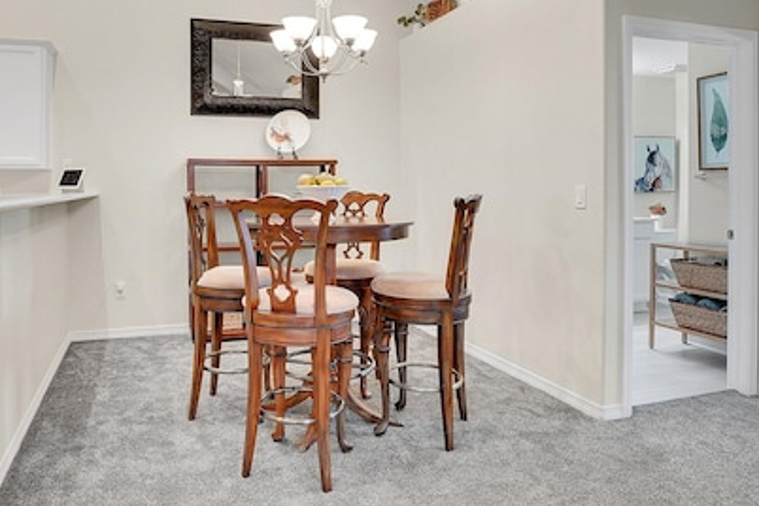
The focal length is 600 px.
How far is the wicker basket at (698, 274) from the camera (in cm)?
396.9
